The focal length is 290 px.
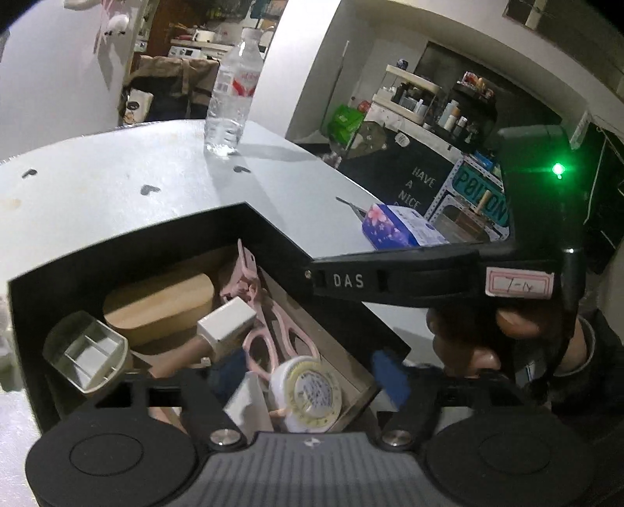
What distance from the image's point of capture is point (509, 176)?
9.2 centimetres

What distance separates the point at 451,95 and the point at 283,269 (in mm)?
1537

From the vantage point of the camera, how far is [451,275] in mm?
117

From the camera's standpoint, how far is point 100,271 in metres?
0.157

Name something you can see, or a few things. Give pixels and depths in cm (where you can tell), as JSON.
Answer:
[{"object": "black box", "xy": [269, 230], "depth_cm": 22.0}, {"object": "tape measure", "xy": [308, 394]}]

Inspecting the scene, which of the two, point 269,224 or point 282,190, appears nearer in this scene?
point 269,224

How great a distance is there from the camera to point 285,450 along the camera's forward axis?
0.057m

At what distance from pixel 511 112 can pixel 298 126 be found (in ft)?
4.349

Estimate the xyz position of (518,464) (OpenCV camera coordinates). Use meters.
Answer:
(0.044, 0.039, 0.041)

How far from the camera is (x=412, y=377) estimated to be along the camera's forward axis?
0.300 feet

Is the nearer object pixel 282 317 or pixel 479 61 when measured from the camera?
pixel 282 317

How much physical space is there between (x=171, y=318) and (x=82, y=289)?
68 mm

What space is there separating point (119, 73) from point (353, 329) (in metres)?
1.283

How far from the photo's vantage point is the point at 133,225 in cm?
26.0

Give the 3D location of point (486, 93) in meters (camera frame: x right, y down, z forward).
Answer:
(0.874, -0.955, 1.023)

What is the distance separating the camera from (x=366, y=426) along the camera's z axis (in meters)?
0.198

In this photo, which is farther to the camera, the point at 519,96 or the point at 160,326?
the point at 519,96

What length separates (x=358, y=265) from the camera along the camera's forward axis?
0.507ft
